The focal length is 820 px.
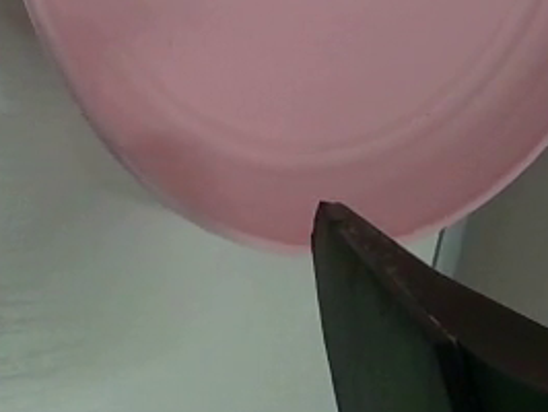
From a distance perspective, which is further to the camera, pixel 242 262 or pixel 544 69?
pixel 544 69

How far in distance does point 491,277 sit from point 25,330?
0.590 ft

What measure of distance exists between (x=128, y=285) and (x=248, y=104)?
0.054 metres

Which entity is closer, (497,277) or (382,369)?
(382,369)

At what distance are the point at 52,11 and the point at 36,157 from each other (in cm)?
4.1

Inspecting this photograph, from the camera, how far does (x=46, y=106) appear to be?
17.4cm

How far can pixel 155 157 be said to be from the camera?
17.5 centimetres

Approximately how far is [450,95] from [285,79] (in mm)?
55

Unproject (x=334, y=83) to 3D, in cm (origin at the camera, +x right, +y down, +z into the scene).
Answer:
(1.6, -3.3, 22.0)

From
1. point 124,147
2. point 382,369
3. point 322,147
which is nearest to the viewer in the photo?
point 382,369

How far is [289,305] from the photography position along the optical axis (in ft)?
0.793

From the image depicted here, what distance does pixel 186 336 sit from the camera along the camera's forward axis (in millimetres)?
221

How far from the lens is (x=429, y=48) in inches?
9.23

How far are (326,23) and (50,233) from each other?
0.089 metres

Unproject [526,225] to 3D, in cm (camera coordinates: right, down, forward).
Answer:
(8.6, 0.6, 29.7)

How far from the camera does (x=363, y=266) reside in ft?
0.374

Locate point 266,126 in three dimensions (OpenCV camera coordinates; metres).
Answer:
(-0.002, -0.021, 0.210)

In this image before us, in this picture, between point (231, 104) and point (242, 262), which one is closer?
point (231, 104)

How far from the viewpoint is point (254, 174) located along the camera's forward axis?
204mm

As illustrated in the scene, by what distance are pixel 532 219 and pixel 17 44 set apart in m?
0.197

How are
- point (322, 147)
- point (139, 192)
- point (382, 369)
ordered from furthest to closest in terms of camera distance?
1. point (322, 147)
2. point (139, 192)
3. point (382, 369)

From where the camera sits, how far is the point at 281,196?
0.204m

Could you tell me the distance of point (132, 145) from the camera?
169 mm
